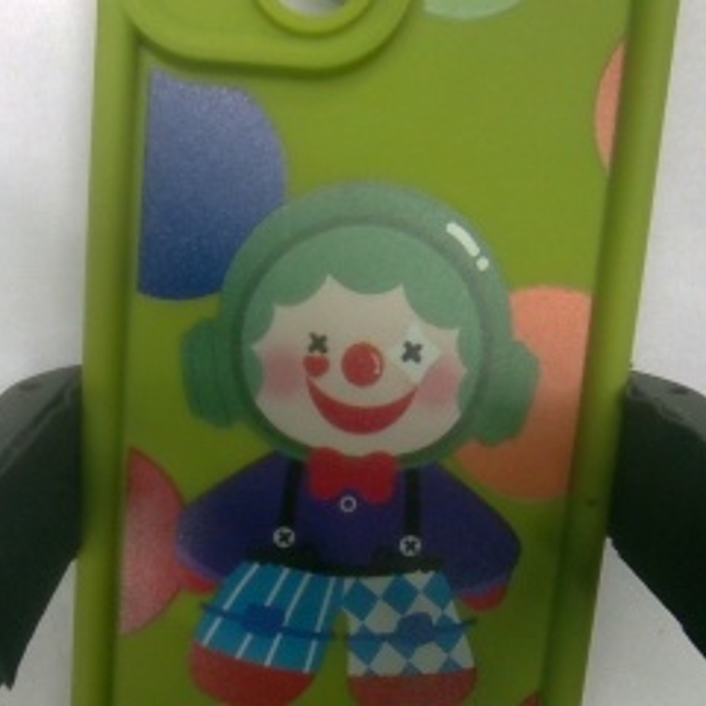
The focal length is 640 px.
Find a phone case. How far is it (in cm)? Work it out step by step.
Pixel: (375, 160)
Edges: (85, 342), (629, 361)
Span in pixels = sqrt((629 - 85)**2 + (361 - 342)**2) = 544 px
Physical span ~ 6.7 cm
Depth = focal length * physical span / span in pixels = 640 * 6.7 / 544 = 7.9 cm
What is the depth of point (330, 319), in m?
0.077
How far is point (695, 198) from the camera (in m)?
0.100
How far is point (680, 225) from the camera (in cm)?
10.0
